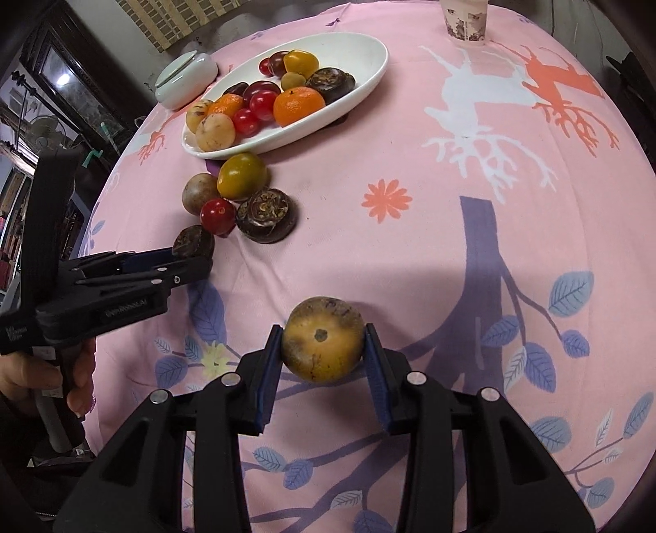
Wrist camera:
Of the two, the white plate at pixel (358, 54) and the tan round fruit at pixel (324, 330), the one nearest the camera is the tan round fruit.
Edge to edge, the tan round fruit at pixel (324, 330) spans 3.6 centimeters.
